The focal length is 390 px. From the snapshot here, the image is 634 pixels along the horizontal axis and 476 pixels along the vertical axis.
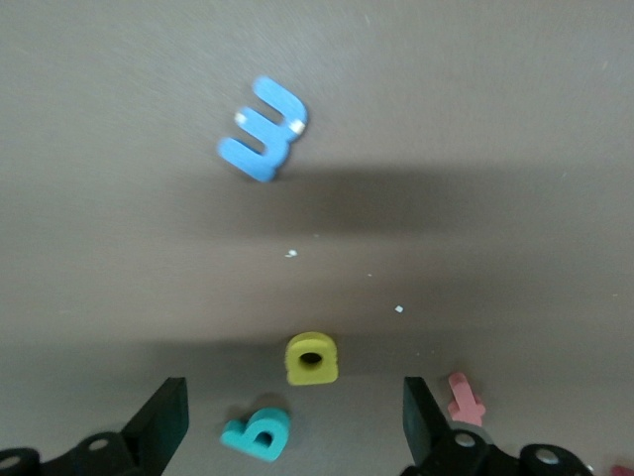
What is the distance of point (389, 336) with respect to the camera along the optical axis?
189 mm

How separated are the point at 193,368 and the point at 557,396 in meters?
0.190

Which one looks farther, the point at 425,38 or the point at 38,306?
the point at 38,306

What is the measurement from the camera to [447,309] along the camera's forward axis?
186 millimetres

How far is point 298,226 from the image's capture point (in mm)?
173

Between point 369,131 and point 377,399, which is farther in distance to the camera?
point 377,399

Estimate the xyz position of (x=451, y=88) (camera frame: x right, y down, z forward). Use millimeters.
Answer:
(54, -64, 158)

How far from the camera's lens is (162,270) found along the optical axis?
0.584 feet

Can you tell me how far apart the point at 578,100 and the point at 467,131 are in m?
0.048

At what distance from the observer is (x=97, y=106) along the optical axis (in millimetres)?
158

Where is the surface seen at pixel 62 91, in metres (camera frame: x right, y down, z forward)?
(-0.106, -0.062, 0.156)

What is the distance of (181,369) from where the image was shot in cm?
19.2

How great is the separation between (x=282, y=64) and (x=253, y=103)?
0.77 inches

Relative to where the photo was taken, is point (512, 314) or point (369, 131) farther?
point (512, 314)

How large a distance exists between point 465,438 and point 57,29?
204 millimetres

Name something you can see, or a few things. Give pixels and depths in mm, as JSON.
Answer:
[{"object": "pink letter", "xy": [464, 400], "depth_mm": 196}]

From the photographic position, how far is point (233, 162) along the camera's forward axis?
15.9cm

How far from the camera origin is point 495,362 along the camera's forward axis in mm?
194
